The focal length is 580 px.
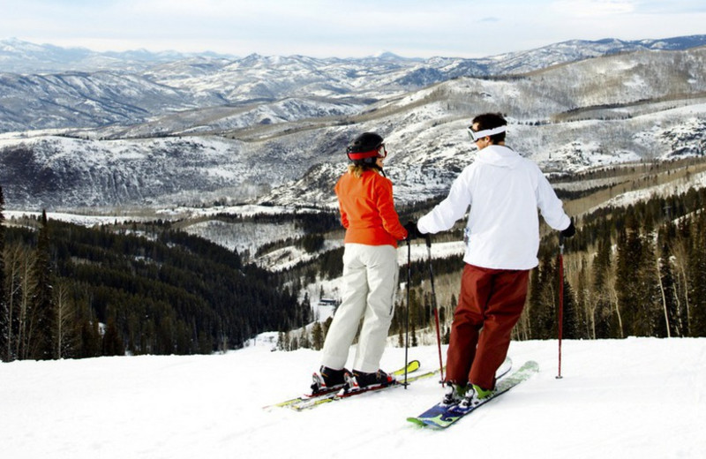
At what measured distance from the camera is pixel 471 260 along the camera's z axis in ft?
23.6

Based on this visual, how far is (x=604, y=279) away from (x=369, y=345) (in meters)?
57.3

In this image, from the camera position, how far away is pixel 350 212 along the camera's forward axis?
27.0 ft

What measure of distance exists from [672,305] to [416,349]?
148 ft

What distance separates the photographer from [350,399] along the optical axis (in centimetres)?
809

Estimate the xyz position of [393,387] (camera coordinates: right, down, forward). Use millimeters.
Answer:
(589, 2322, 8531)

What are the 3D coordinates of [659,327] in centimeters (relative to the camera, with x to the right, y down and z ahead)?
(2546, 810, 4831)

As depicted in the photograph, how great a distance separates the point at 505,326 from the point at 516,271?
677 millimetres

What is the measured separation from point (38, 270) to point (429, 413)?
5170 centimetres

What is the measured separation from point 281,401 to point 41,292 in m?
49.2

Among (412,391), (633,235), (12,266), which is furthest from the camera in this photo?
(633,235)

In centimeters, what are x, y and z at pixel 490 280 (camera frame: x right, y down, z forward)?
(167, 62, 707)

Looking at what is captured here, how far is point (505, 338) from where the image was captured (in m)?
7.09

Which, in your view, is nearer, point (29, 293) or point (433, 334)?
point (29, 293)

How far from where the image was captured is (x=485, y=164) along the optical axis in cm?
702

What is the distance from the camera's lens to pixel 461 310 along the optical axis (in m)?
7.35

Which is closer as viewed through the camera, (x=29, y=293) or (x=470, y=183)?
(x=470, y=183)

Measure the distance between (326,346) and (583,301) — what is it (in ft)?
187

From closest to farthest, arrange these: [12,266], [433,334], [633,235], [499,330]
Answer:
[499,330] < [12,266] < [633,235] < [433,334]

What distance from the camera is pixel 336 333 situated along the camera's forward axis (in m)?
8.44

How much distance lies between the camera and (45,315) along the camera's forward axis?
50.2m

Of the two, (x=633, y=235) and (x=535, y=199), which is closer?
(x=535, y=199)

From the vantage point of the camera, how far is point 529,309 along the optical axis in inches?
2338
